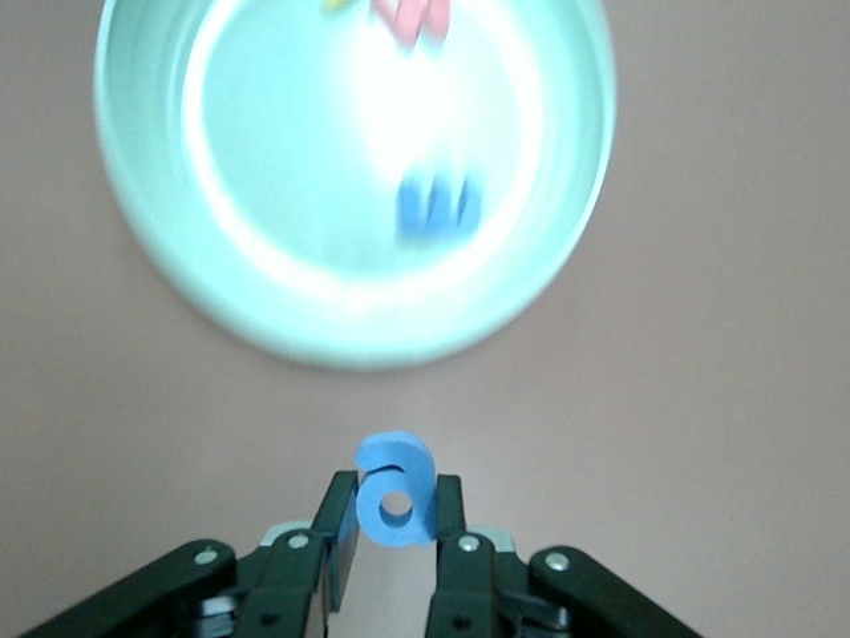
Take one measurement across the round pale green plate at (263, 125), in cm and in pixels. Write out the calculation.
Real span ~ 19.1 cm
Edge pixels: (113, 184), (600, 184)
Span in pixels = 600 - 113 = 487 px
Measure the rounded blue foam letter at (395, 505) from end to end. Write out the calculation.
Real span ~ 3.2 cm
Edge pixels: (395, 432), (395, 546)
Span in pixels = 546 - 432 = 114 px
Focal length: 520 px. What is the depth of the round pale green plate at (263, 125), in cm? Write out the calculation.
Depth = focal length * real span / span in pixels = 520 * 19.1 / 487 = 20.4 cm
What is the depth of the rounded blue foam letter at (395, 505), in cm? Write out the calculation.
Depth = focal length * real span / span in pixels = 520 * 3.2 / 114 = 14.6 cm
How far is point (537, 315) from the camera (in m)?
0.246
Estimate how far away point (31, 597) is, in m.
0.226
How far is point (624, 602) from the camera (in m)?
0.097
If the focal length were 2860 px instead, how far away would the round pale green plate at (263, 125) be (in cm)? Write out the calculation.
Depth = focal length * real span / span in pixels = 2860 * 19.1 / 487 = 112.2 cm
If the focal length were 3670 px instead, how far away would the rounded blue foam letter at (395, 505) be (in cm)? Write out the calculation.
Depth = focal length * real span / span in pixels = 3670 * 3.2 / 114 = 103.0 cm
